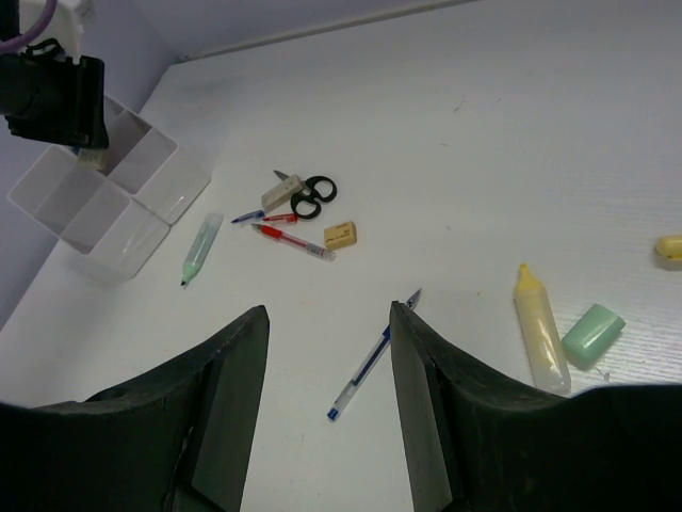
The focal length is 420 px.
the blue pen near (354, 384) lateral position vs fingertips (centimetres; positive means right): +1.5
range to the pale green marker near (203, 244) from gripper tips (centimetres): 42.1
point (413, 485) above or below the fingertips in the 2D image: below
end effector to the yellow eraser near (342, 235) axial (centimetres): 22.0
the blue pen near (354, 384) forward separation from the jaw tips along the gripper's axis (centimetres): 7.1
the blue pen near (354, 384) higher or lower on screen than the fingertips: lower
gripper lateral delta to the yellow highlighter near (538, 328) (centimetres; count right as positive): +15.2
